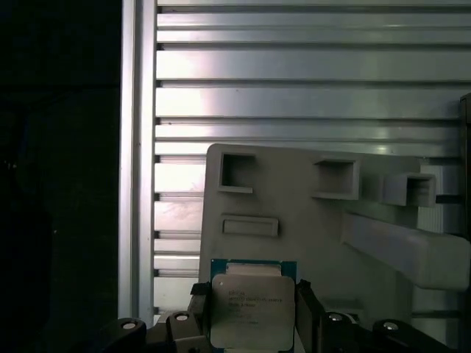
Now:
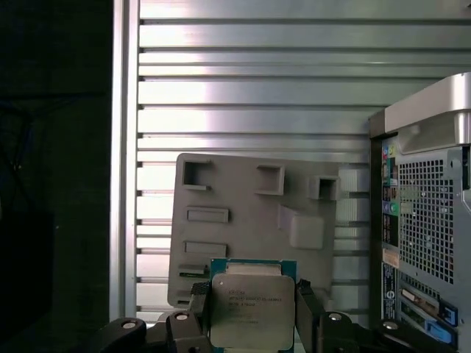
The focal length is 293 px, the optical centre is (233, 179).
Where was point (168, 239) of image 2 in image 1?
[196, 257]
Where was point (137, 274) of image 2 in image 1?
[155, 303]
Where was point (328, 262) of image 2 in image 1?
[408, 287]
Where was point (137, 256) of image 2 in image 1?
[155, 279]
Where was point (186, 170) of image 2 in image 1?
[224, 165]
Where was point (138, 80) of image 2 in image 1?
[156, 49]
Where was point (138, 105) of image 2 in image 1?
[156, 81]
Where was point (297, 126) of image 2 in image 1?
[364, 110]
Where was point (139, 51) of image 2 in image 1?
[157, 12]
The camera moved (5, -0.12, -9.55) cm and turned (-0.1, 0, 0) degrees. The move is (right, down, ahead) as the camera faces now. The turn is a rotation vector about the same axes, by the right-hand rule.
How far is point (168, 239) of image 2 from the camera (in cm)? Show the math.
Same point in image 1: (196, 257)
Lens distortion: small
Without the rotation = (196, 257) rotated by (0.1, 0, 0) degrees = (196, 256)
Disparity in x = 196 - 168 = 28 px
Pixels from centre = 196 - 233 = -37 px
Depth = (focal length × move right - pixels from centre × move ahead) / disparity = (293 × 5 - (-37) × (-9.55)) / 28 = (1465 - 353.35) / 28 = 1111.65 / 28 = 39.7 cm
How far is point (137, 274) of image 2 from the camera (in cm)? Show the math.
Same point in image 1: (155, 303)
Lens distortion: small
Without the rotation = (155, 303) rotated by (0.1, 0, 0) degrees = (155, 302)
Disparity in y = 302 - 274 = 28 px
Pixels from centre = 302 - 179 = 123 px
Depth = (focal length × move down - pixels from centre × move ahead) / disparity = (293 × (-0.12) - 123 × (-9.55)) / 28 = (-35.16 - (-1174.65)) / 28 = 1139.49 / 28 = 40.7 cm
